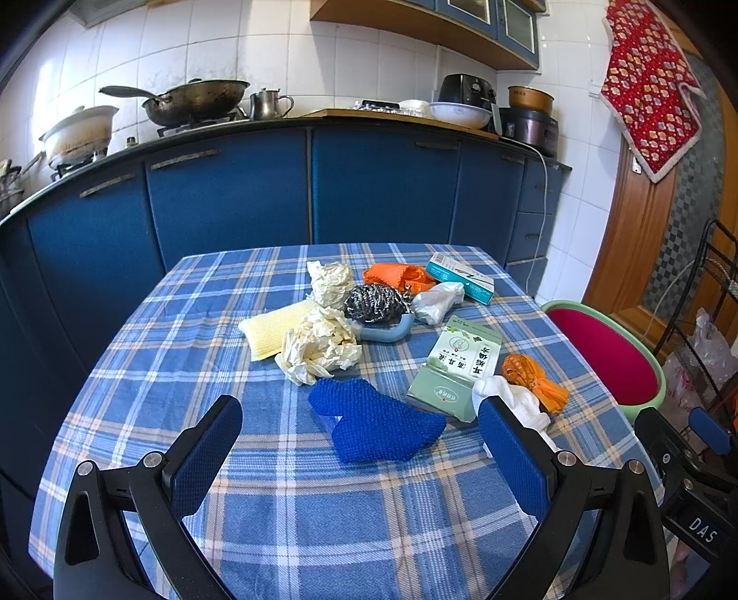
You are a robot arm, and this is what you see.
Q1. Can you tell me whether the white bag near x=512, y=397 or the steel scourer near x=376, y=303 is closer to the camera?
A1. The white bag

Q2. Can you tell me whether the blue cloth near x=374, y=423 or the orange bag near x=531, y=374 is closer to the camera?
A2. The blue cloth

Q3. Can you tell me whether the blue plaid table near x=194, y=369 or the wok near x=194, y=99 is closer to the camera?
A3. The blue plaid table

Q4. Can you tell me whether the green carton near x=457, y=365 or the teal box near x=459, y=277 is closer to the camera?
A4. The green carton

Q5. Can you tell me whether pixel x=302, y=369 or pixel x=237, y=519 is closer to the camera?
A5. Pixel x=237, y=519

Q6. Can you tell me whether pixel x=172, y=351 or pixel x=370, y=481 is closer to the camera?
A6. Pixel x=370, y=481

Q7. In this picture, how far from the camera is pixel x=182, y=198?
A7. 0.488 metres

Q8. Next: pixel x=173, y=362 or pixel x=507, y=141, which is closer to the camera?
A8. Pixel x=173, y=362

